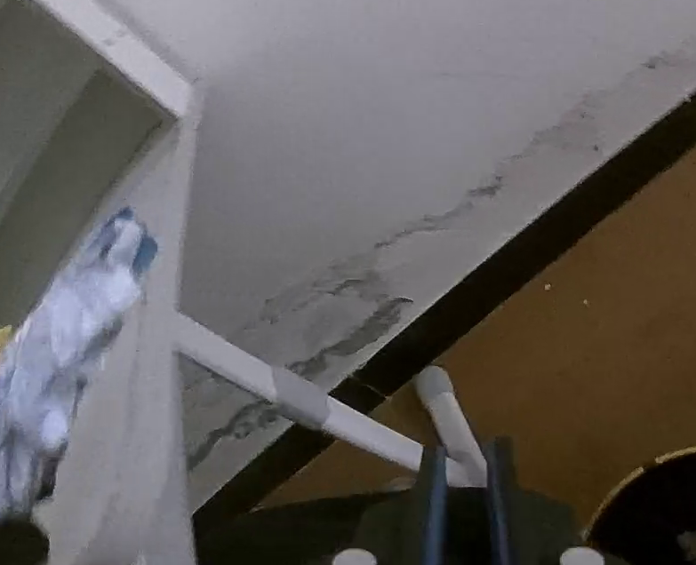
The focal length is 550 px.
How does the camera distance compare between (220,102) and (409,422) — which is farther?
(409,422)

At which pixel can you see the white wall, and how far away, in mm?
(463, 11), 683 mm

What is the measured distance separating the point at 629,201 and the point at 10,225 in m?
1.038

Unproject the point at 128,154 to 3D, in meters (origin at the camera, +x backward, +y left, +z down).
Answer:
(-0.655, 0.289, -0.167)

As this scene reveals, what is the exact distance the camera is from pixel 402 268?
94.7 centimetres

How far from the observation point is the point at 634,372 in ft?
2.454

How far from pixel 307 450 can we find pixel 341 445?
90 mm

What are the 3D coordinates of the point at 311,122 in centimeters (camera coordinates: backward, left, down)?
(-75.4, 5.7, -22.7)

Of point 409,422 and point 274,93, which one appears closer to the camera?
point 274,93

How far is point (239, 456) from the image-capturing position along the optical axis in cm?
116.3

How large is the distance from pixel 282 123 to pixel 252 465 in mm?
781

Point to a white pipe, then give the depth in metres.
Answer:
[320, 407], 0.616 metres

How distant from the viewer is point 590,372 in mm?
807

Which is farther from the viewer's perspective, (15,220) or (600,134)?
(600,134)

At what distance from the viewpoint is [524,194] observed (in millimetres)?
895

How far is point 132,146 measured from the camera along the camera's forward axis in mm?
652

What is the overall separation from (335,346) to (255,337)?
154 millimetres

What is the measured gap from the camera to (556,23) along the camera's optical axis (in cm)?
70.7

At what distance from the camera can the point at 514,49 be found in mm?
728
